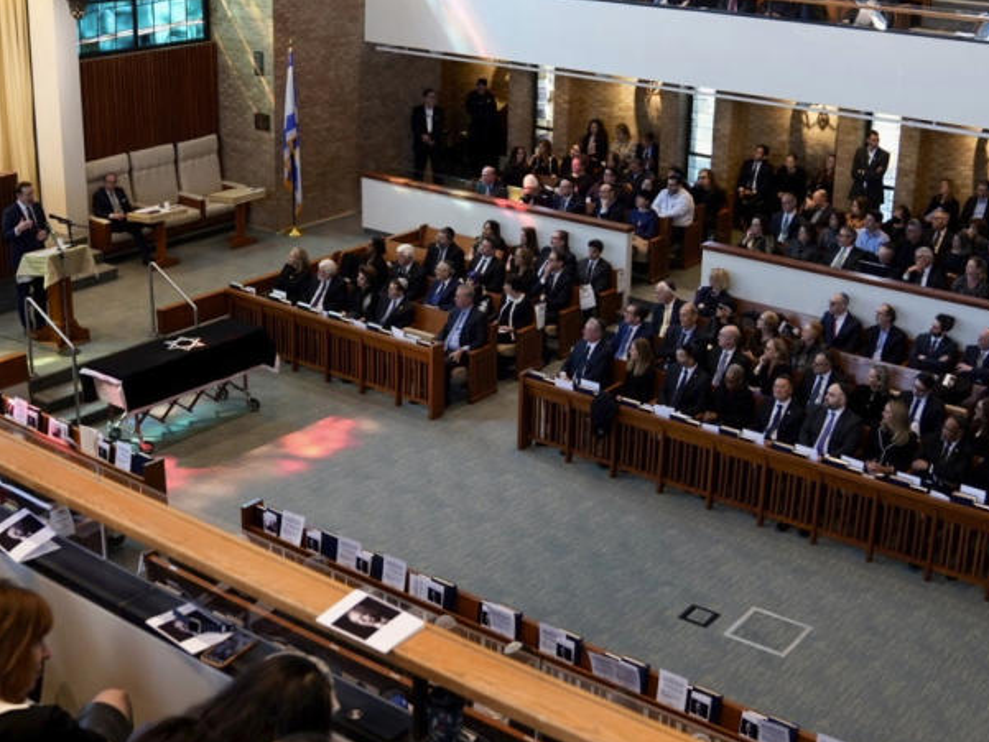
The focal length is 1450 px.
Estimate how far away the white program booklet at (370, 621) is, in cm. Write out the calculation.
Opposite edges: (316, 619), (424, 624)
Actual span ≈ 21.7 cm
Apparent span = sqrt((424 - 316)^2 + (624 - 619)^2) = 108 px
Distance = focal length * actual span / apparent span = 1450 * 21.7 / 108 = 291.3 cm
